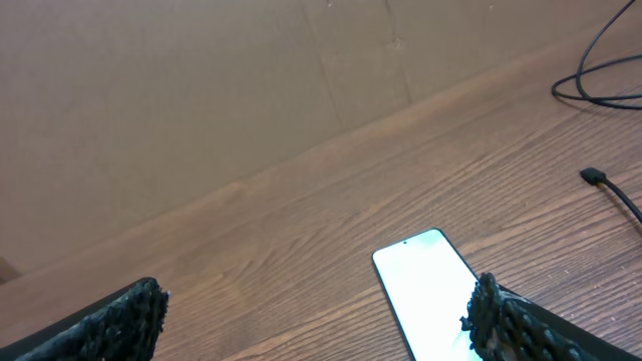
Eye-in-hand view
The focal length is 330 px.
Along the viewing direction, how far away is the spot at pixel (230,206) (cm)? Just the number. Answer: 55.4
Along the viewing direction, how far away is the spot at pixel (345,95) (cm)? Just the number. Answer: 61.9
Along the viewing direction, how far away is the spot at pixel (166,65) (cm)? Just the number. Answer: 53.1
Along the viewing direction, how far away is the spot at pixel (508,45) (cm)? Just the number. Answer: 65.1
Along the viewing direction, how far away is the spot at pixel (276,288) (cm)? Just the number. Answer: 35.3
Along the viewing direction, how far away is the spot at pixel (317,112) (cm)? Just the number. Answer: 62.0
